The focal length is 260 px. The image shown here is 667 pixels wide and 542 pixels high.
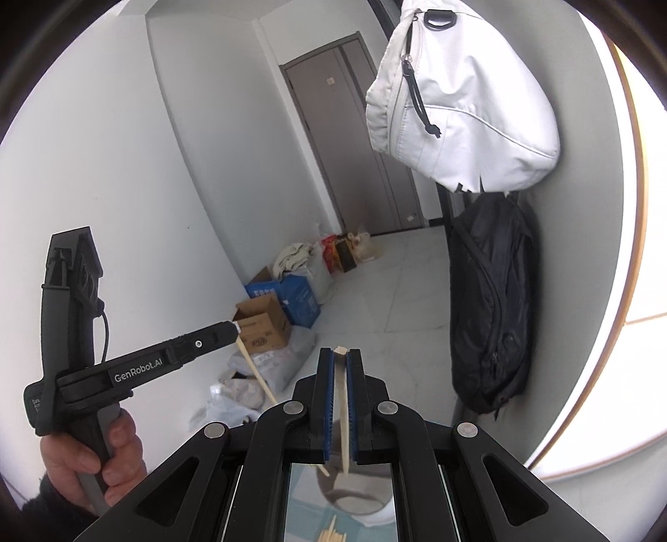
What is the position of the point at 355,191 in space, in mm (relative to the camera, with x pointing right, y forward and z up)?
(141, 2374, 948)

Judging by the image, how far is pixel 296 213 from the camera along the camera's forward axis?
2.031 metres

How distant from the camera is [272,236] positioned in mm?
1734

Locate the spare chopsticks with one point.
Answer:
(331, 533)

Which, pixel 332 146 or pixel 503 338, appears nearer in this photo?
pixel 503 338

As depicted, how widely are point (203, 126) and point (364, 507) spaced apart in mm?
1770

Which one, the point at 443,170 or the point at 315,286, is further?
the point at 315,286

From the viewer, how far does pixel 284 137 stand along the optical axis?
1.922 meters

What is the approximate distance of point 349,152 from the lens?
215.1cm

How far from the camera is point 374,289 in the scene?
167.1 cm

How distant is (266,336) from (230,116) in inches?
58.10

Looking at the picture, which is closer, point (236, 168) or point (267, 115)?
point (236, 168)

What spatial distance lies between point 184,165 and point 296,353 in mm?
1144

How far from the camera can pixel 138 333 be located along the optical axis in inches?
31.91

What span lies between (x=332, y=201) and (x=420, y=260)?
1.151 m

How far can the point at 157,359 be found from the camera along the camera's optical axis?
11.3 centimetres

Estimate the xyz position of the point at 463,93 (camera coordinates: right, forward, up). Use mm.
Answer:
(115, 169, 184)

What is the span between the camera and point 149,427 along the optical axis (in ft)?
2.452
